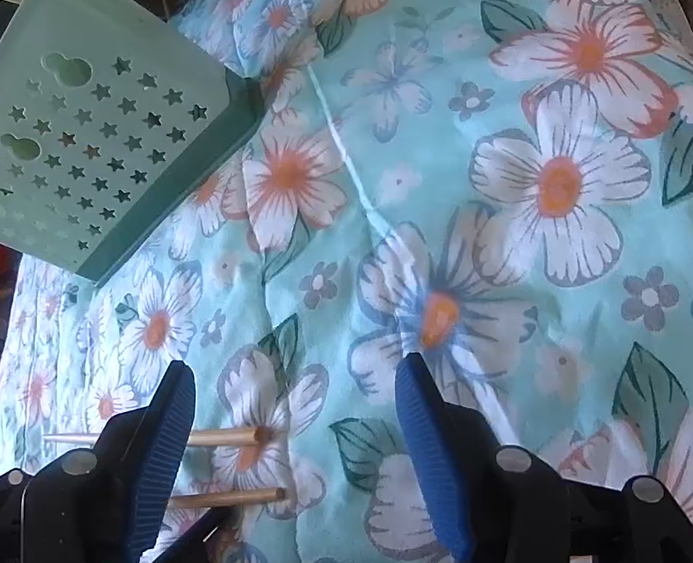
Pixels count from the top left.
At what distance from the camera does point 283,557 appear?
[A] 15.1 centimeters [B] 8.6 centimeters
[A]

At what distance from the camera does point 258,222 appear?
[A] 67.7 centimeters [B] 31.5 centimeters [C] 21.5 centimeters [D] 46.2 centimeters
[C]

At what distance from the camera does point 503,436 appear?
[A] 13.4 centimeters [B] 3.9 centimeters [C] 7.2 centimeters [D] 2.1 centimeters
[A]

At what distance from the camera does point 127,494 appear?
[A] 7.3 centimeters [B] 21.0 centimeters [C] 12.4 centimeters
[A]

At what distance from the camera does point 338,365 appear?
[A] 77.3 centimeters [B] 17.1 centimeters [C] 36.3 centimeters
[B]

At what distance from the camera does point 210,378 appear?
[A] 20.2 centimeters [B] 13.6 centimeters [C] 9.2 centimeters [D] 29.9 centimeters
[A]

